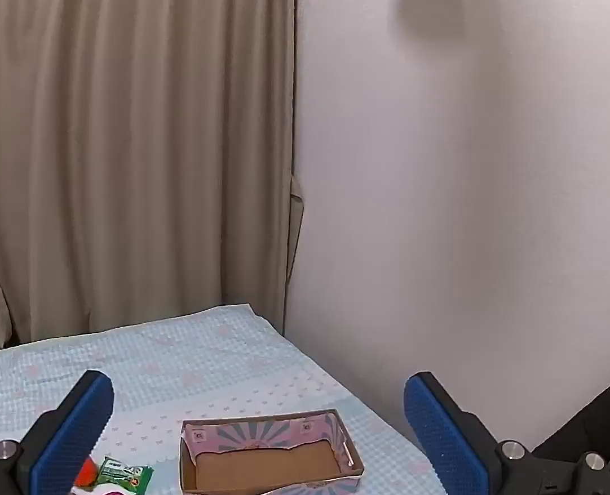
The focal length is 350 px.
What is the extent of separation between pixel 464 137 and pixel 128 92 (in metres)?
0.901

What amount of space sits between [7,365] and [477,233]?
49.93 inches

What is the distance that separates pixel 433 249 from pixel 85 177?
99.6 centimetres

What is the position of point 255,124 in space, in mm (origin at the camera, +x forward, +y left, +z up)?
(1097, 154, 413)

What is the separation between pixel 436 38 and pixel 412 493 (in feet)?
3.192

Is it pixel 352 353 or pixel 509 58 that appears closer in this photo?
pixel 509 58

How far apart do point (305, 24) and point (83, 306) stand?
1241mm

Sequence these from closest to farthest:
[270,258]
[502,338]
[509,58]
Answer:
[509,58] < [502,338] < [270,258]

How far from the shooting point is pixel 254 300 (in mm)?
1350

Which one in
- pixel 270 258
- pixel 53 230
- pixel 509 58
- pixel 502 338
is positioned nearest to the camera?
pixel 509 58

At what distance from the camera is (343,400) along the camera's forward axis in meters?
0.839

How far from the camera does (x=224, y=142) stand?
111.8cm

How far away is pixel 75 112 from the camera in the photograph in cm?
80.1

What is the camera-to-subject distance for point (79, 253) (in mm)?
958

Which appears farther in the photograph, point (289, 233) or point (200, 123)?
point (289, 233)

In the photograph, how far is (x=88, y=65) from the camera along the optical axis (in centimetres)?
76.0

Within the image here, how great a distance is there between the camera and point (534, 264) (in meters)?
0.574

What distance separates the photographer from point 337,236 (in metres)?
1.073

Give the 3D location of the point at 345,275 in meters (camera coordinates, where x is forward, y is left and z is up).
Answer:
(1.060, -0.126, -0.085)

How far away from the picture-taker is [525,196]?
57.1 cm

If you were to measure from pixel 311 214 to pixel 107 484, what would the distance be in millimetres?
980

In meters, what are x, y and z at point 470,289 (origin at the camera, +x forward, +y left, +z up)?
(0.711, -0.374, -0.086)

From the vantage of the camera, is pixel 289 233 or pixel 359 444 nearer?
pixel 359 444
